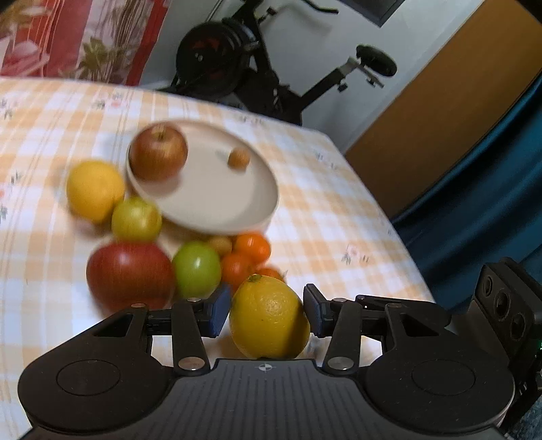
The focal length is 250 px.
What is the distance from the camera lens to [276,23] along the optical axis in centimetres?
112.3

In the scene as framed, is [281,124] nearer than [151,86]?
Yes

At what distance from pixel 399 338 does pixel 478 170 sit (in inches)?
36.58

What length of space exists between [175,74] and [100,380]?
70.48 inches

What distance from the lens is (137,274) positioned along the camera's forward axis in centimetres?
14.8

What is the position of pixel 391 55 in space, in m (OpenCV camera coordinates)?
(0.679, -0.939, 1.002)

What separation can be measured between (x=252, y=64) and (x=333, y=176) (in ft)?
3.283

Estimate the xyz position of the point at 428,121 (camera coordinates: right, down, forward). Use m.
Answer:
(0.554, -0.369, 0.675)

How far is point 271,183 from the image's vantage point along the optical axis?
1.121 feet

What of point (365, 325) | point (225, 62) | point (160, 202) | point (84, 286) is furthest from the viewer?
point (225, 62)

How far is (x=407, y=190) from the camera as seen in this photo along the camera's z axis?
0.840 metres

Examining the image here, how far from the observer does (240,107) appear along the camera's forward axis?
1412 millimetres

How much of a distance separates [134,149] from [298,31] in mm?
1411

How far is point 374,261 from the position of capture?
40.1cm

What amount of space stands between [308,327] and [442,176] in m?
0.894

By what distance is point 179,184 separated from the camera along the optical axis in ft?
0.923

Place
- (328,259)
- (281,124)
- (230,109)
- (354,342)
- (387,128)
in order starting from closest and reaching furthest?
(354,342) < (328,259) < (230,109) < (281,124) < (387,128)

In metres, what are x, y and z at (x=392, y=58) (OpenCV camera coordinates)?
(0.686, -0.926, 1.009)

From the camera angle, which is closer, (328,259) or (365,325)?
(365,325)

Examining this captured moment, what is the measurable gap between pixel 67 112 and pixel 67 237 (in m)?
0.217

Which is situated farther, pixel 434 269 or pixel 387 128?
pixel 387 128

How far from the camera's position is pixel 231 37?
0.999 meters

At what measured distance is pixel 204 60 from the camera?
44.19 inches
